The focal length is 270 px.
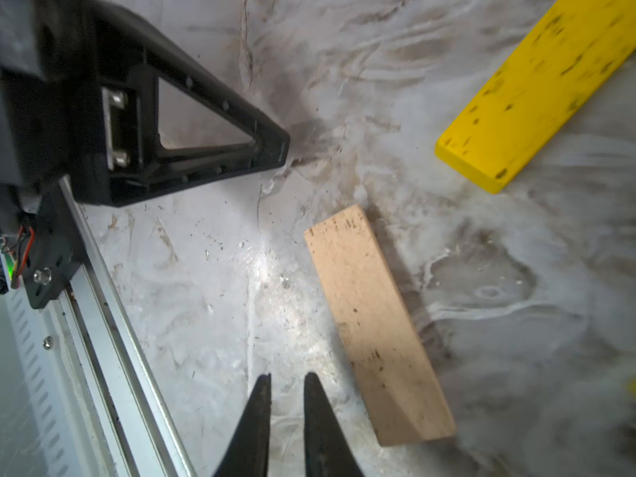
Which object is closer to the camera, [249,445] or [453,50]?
[249,445]

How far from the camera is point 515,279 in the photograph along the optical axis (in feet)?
0.375

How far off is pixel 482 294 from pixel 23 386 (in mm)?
344

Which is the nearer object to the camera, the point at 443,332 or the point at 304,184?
the point at 443,332

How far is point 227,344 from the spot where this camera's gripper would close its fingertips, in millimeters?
71

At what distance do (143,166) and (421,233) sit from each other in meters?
0.122

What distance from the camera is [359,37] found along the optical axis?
0.146 meters

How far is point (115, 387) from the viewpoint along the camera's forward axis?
0.173m

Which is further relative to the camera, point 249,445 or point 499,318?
point 499,318

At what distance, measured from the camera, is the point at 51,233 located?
0.205 metres

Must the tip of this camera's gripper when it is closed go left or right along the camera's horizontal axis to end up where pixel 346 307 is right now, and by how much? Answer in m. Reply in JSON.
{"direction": "right", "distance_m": 0.022}

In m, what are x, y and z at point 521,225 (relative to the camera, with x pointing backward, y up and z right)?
(-0.116, 0.005, 0.079)

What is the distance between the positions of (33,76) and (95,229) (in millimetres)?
183

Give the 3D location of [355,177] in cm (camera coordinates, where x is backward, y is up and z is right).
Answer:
(-13.8, 2.9, 1.8)

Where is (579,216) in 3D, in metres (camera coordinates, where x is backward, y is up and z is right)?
(-0.111, 0.008, 0.096)

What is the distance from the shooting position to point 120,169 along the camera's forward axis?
0.313 feet

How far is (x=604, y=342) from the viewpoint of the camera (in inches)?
4.14

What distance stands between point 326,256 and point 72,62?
0.108 metres

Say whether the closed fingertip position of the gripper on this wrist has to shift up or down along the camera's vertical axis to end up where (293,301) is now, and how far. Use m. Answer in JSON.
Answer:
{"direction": "up", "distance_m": 0.019}

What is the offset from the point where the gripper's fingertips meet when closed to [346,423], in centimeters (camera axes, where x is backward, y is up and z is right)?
(-3.2, -3.0, 2.3)

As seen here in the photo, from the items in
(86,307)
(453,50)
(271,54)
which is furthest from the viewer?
(86,307)

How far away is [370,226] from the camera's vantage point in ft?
0.439

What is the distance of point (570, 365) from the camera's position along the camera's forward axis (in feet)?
0.351

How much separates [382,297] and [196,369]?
12.0 cm

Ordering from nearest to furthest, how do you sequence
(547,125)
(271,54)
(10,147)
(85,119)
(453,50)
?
(10,147), (85,119), (547,125), (453,50), (271,54)

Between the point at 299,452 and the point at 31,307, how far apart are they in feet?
0.817

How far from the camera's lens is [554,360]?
0.355 feet
